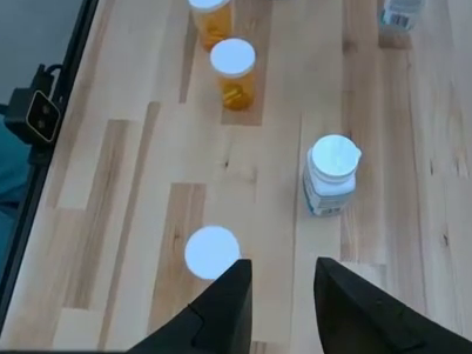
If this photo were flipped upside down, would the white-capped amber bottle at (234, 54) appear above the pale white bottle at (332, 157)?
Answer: no
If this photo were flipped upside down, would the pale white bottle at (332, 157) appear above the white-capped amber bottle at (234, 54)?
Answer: yes
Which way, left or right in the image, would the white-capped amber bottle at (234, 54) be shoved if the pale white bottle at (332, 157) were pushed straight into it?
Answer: left
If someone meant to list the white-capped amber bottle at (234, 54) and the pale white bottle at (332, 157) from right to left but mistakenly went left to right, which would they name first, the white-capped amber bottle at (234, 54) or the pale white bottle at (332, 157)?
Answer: the white-capped amber bottle
